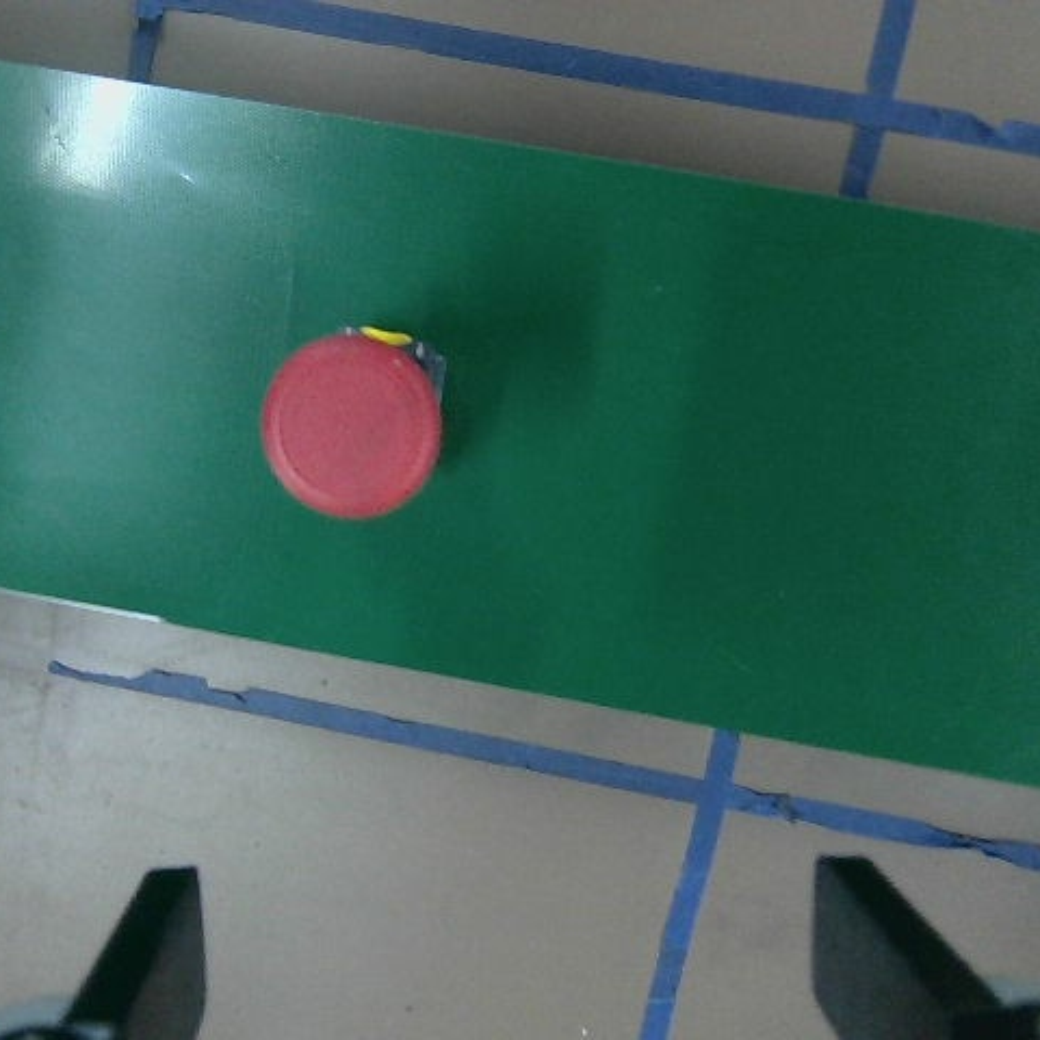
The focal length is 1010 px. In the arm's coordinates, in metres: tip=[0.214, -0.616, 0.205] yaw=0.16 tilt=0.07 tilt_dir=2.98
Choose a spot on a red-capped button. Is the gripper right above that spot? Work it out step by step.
Red-capped button: at (352, 412)
Where the gripper would land: (499, 676)
Offset right in the picture ≈ -0.028 m
Offset up in the picture ≈ 0.075 m
Picture right, in the arm's axes = (cos(yaw), sin(yaw)) = (cos(0.16), sin(0.16)) = (0.987, 0.159)
Picture up, in the arm's axes = (-sin(yaw), cos(yaw)) = (-0.159, 0.987)
Move = offset right × picture right + offset up × picture up = -0.028 × (0.987, 0.159) + 0.075 × (-0.159, 0.987) = (-0.040, 0.070) m
Target = tip + move = (0.214, -0.616) + (-0.040, 0.070) = (0.174, -0.546) m
Length of the move = √((-0.040)² + 0.070²) = 0.081 m
Lined up (within 0.02 m)? 0.081 ≥ 0.02, so no
